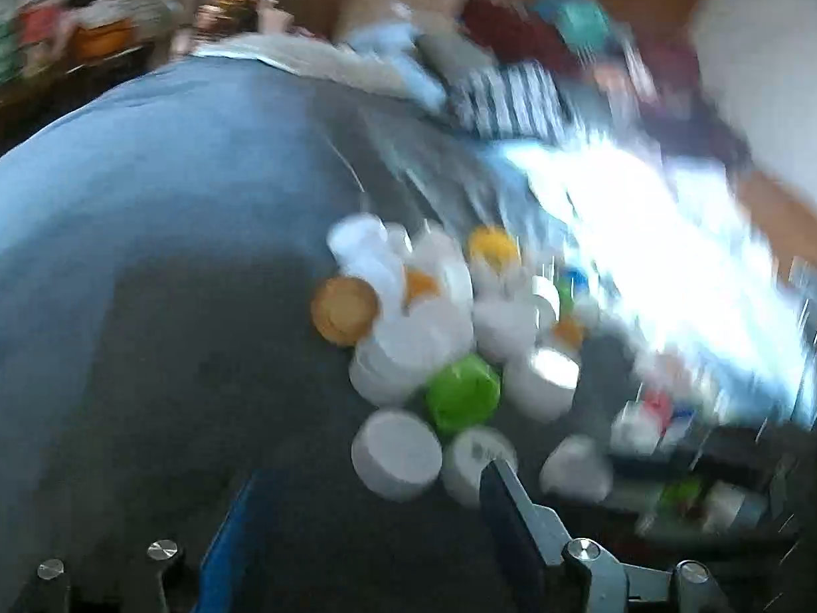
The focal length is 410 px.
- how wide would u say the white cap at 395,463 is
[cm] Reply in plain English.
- Measured across, the white cap at 395,463 comes to 3 cm.
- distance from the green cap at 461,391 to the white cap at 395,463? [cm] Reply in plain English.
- The green cap at 461,391 and the white cap at 395,463 sit about 4 cm from each other.
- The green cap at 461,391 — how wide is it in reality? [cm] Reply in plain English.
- The green cap at 461,391 has a width of 3 cm.
